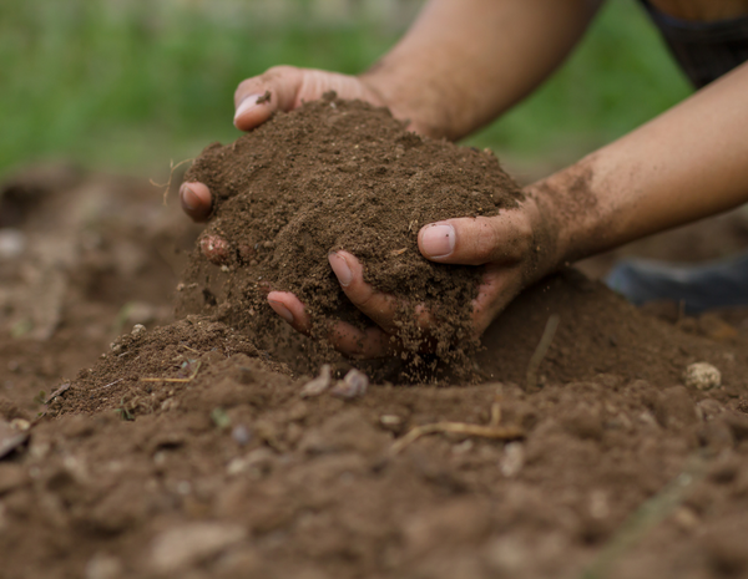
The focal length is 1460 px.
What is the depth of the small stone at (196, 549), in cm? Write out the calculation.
Opposite edges: (148, 564), (244, 528)
Physical size ≈ 3.5 cm
Size in the image = √((244 − 148)² + (564 − 528)²) = 103 px
Distance from the camera = focal length × physical size ÷ size in the image = 1460 × 3.5 ÷ 103 = 49.6 cm
